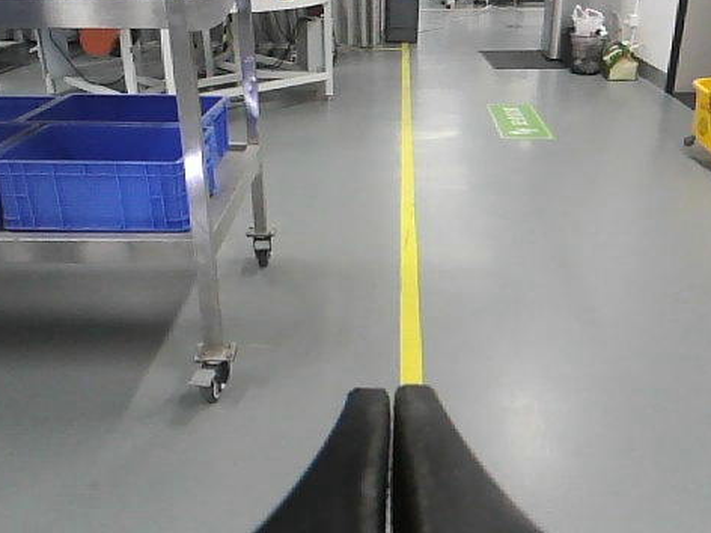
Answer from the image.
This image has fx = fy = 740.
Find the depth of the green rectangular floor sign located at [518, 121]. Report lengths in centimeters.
The depth is 415.1 cm.
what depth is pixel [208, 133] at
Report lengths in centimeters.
Somewhere near 190.2 cm.
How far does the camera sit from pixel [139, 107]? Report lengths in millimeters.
It's 2195 mm away.
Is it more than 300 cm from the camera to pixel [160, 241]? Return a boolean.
False
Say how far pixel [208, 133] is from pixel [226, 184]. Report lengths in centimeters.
My estimate is 16.2 cm.
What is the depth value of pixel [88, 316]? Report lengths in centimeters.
Somewhere near 216.2 cm.
